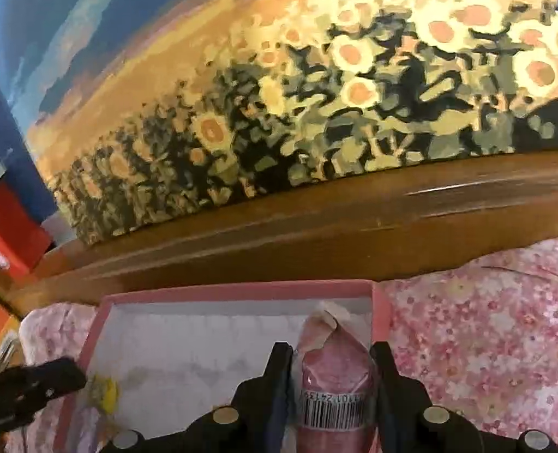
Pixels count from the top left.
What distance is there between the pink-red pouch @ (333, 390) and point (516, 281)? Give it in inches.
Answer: 4.6 inches.
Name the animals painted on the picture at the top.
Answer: No animals, it shows sunflowers.
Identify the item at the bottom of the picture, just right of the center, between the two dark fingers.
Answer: It is a pinkish-red packet with a barcode on it.
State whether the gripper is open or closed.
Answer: The gripper is closed around an item, with its fingers on either side of it.
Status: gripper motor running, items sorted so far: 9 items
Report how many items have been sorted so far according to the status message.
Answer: The status message says 9 items have been sorted so far.
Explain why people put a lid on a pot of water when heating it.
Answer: A lid traps heat and steam, so the water boils faster.
